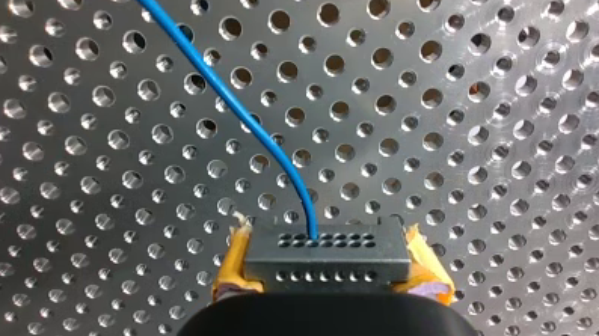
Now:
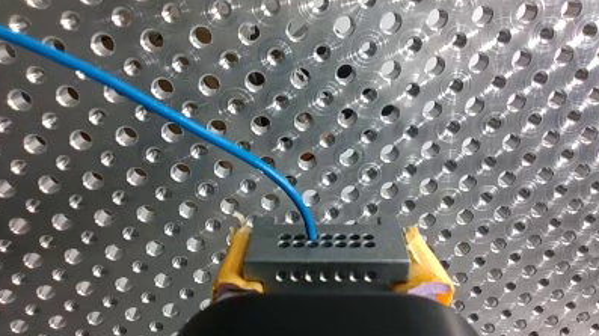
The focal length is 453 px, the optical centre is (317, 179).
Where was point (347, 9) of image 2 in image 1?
out of view
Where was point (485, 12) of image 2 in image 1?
out of view
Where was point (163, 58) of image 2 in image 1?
out of view
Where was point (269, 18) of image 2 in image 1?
out of view
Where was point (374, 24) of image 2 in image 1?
out of view
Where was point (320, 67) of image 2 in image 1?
out of view
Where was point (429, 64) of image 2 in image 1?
out of view
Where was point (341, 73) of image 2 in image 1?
out of view
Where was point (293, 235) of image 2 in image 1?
on the gripper
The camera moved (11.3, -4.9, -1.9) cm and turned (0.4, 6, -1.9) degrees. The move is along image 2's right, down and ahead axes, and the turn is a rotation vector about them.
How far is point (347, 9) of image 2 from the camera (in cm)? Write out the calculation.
In image 1: out of view, so can't triangulate
Depth ≈ 19.1 cm
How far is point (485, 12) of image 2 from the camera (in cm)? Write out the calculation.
In image 1: out of view, so can't triangulate
Depth ≈ 19.7 cm
